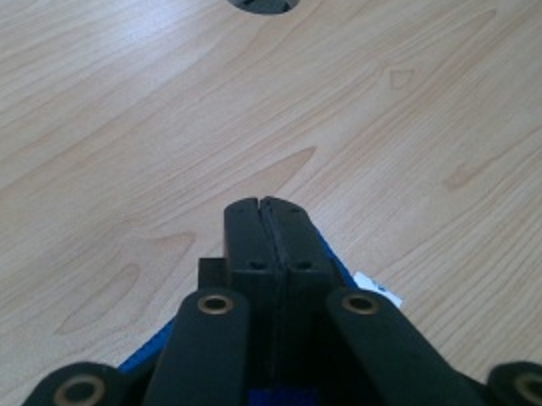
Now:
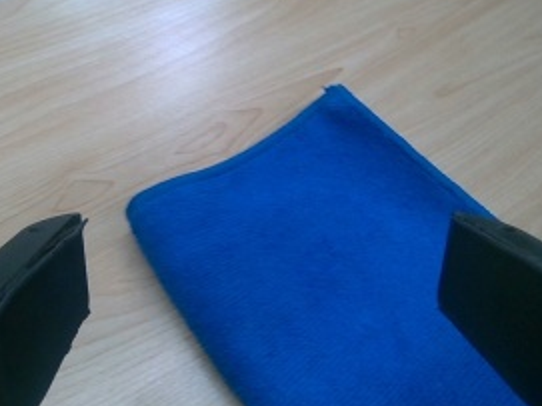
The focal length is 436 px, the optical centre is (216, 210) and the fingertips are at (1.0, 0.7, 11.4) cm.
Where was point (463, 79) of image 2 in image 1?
[482, 154]
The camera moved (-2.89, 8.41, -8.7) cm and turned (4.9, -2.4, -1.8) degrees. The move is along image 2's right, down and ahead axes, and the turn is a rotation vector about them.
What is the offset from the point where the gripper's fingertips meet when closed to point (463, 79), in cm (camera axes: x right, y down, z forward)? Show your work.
In image 1: (482, 154)
Lens distortion: small
Corrected for the turn = (482, 154) rotated by (-4.9, 2.4, 1.8) degrees = (507, 199)
Shift in y = 199 - 79 = 120 px
Pixels from centre = 199 - 210 = -11 px
Depth = (focal length * move down - pixels from centre * move ahead) / shift = (436 * 8.41 - (-11) * (-8.7)) / 120 = (3666.76 - 95.7) / 120 = 3571.06 / 120 = 29.8 cm
Right of the camera ~ 17.0 cm
Down from the camera ~ -9.1 cm
From the fingertips = (right, down, depth) - fingertips = (17.0, -9.1, 29.8) - (1.0, 0.7, 11.4) = (16.0, -9.8, 18.4) cm
Would closing now pinch that exact spot? no
